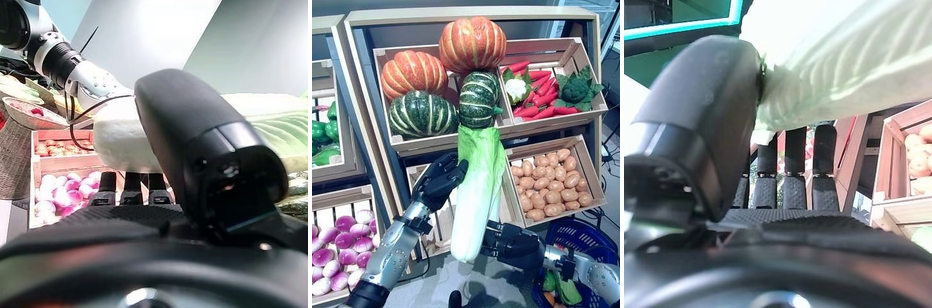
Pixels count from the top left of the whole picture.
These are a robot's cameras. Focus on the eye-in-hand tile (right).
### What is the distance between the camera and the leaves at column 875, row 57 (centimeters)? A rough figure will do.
Roughly 7 centimeters from the viewpoint.

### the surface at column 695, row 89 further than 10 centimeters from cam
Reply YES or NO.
NO

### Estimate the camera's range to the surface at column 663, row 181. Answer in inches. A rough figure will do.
Estimated at 2 inches.

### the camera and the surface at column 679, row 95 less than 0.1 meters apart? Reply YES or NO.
YES

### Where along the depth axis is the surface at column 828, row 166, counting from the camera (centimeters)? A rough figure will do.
13 centimeters.

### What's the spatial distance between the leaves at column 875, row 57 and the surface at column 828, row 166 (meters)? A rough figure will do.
I'd say 0.08 meters.

